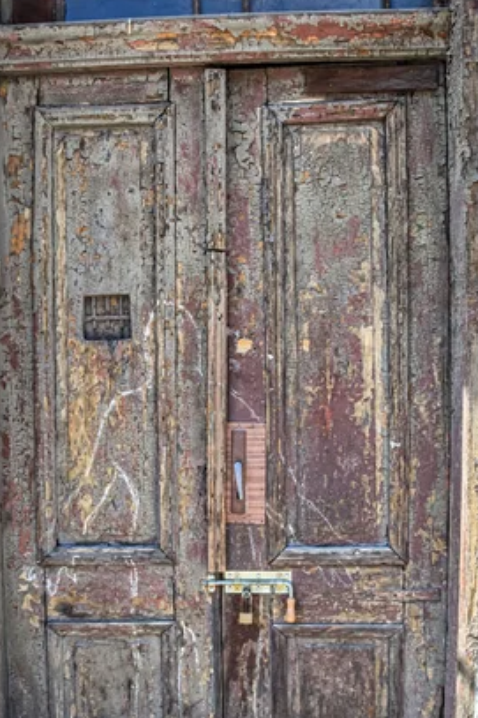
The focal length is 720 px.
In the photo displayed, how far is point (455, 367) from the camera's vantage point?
2373 mm

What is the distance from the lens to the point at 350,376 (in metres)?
2.44

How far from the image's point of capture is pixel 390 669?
2.43m

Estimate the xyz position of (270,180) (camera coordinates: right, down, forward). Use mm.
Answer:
(104, -593, 2447)

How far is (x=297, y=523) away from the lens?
8.01 ft

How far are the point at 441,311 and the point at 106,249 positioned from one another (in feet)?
3.73

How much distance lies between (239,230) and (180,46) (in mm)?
621

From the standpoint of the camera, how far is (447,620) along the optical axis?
7.88 feet

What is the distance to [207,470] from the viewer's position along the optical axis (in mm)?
2413

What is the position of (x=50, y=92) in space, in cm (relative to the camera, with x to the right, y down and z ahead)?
(-64, -90, 247)

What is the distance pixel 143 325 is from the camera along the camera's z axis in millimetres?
2436

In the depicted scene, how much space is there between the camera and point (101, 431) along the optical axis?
243cm

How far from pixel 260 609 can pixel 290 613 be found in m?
0.10

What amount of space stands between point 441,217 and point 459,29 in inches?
22.9

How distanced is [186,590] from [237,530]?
269mm

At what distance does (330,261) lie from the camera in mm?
2443

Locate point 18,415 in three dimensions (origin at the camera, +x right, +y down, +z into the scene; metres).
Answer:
(-0.75, 0.19, 2.43)

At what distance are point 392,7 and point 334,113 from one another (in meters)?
0.41
